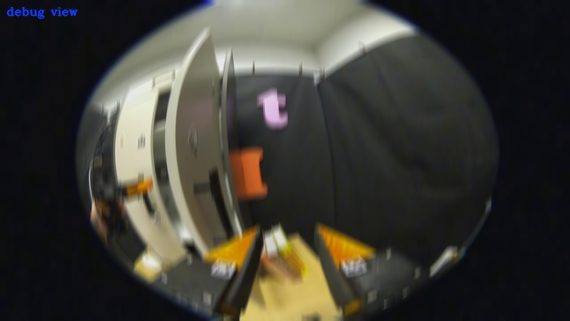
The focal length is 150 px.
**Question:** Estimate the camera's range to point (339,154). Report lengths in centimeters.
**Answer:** approximately 92.9 cm

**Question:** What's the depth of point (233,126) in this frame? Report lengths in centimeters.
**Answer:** approximately 51.2 cm

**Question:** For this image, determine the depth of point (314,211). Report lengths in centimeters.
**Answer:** approximately 92.3 cm

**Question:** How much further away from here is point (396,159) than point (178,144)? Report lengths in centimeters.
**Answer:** approximately 40.8 cm

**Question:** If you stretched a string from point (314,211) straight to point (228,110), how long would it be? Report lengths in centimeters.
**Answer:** approximately 85.4 cm

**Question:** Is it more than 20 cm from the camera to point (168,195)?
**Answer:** yes

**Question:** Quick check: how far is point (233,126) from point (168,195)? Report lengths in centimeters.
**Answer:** approximately 47.6 cm

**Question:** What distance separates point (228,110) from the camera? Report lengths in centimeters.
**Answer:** approximately 41.3 cm

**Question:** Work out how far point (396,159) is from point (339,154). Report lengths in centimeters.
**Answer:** approximately 43.0 cm

